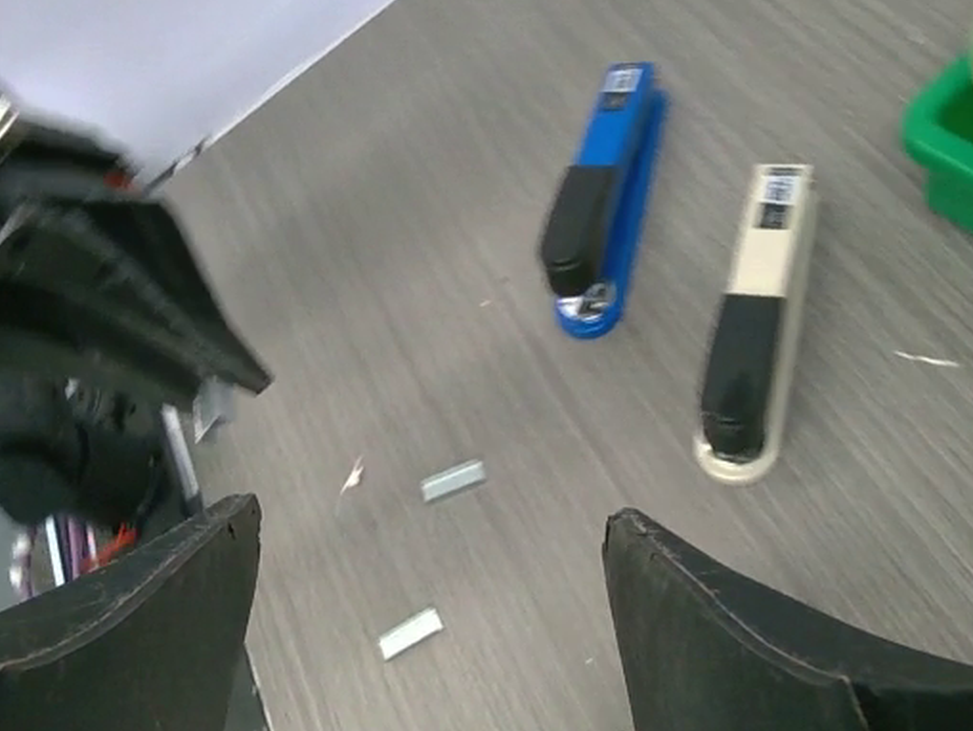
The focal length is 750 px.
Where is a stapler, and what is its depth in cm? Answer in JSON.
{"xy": [595, 226], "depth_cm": 35.4}
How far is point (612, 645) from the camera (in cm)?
34.7
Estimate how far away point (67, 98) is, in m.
0.580
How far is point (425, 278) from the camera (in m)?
0.456
